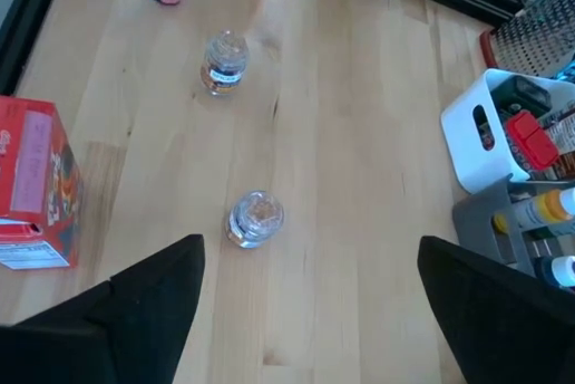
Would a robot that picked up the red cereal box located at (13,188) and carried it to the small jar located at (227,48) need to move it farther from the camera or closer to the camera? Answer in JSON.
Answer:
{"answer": "farther"}
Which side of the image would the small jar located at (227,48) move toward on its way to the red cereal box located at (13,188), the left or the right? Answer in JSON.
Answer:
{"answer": "left"}
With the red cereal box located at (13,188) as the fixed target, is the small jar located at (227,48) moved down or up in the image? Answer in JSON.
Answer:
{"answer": "down"}
